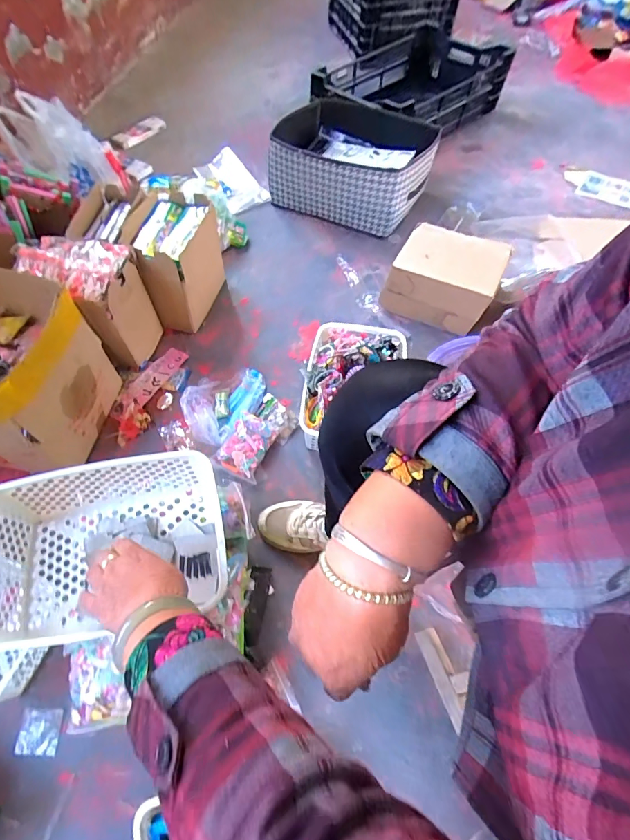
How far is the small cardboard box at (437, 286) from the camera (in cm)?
100.1
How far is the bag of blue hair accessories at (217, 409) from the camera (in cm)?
90.2
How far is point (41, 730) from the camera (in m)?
0.63
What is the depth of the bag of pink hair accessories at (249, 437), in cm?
86.1
